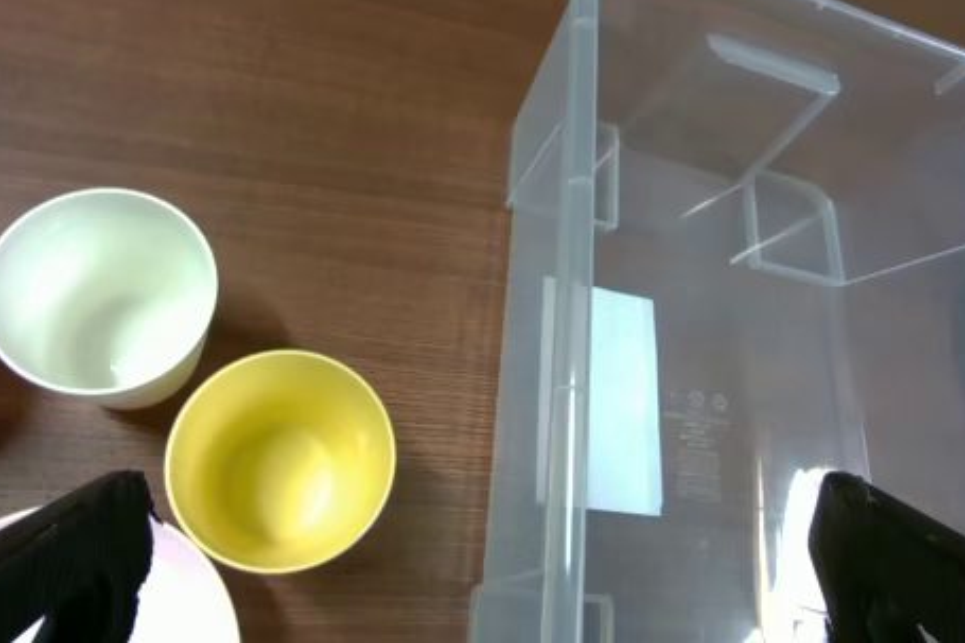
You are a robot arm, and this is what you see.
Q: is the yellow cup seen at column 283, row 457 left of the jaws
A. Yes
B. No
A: A. Yes
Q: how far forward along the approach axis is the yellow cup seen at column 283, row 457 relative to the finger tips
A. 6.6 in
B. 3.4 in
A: A. 6.6 in
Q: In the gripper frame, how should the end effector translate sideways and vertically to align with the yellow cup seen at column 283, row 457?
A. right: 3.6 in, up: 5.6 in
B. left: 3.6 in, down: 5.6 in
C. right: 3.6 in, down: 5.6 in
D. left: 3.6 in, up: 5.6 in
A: B. left: 3.6 in, down: 5.6 in
